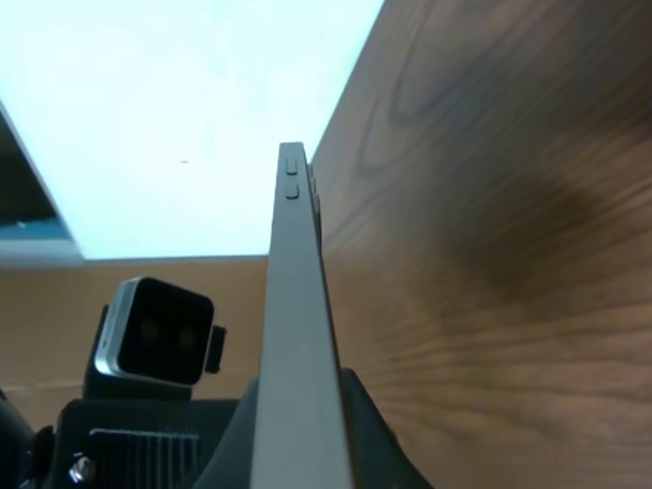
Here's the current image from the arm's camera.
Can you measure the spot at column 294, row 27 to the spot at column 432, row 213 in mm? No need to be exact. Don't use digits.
Two hundred nine millimetres
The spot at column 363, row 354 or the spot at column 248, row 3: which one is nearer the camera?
The spot at column 248, row 3
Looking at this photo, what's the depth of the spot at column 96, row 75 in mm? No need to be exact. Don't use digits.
Four hundred forty millimetres
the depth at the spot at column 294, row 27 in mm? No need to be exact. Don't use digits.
Four hundred twelve millimetres
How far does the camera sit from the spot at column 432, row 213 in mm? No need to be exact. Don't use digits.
Three hundred forty millimetres
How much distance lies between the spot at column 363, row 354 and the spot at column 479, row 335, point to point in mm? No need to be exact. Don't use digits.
One hundred ninety-four millimetres
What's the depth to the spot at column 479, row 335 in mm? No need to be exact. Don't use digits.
Two hundred ninety-two millimetres
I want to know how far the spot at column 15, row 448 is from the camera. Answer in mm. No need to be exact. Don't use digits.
Two hundred six millimetres
